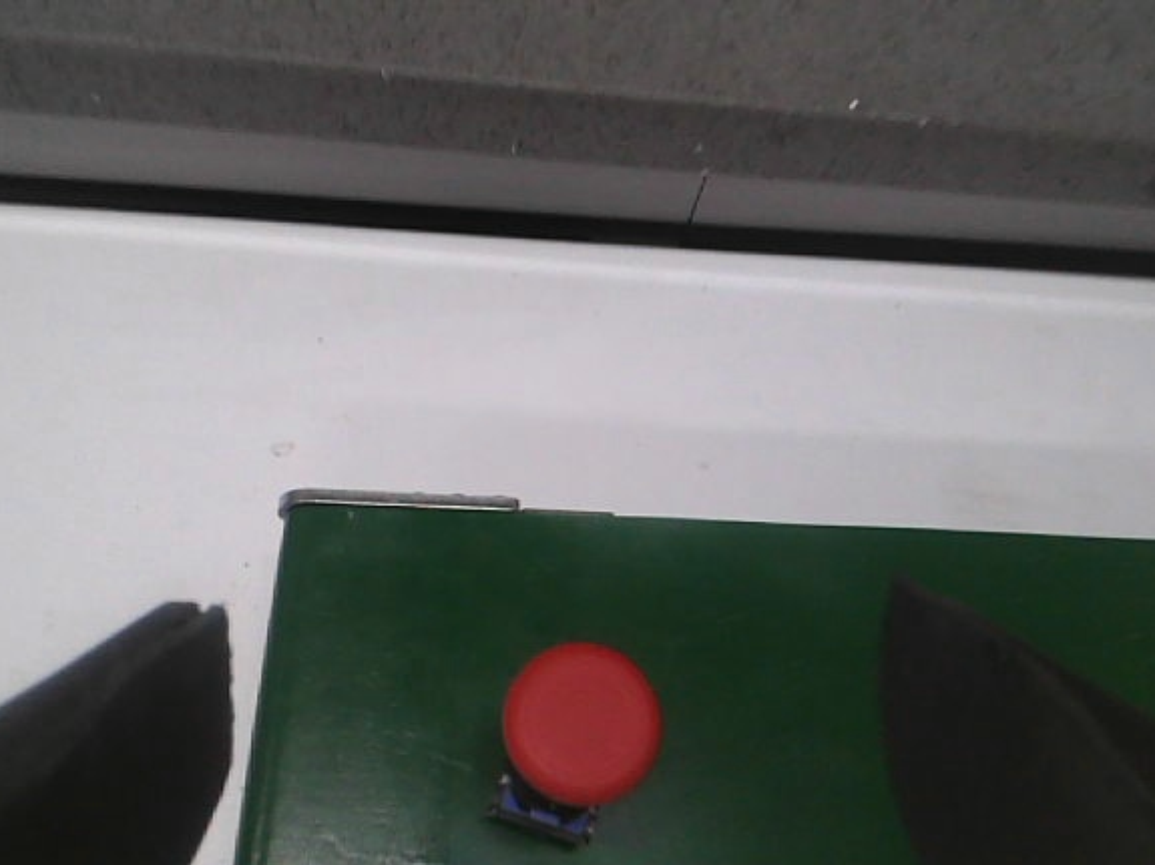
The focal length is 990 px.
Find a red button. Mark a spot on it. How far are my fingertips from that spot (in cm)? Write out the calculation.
Where the fingertips would meet: at (554, 722), depth ≈ 11.6 cm
Red button: at (581, 713), depth ≈ 24.7 cm
Ahead = object depth − fingertip depth = 24.7 − 11.6 = 13.1 cm
Right of the fingertips ≈ 0.6 cm
Down from the fingertips ≈ 3.5 cm
Distance = √(ahead² + right² + down²) = √(13.1² + 0.6² + 3.5²) = 13.6 cm
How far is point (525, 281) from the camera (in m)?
0.465
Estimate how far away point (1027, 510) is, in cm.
44.0
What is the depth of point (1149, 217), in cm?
47.3
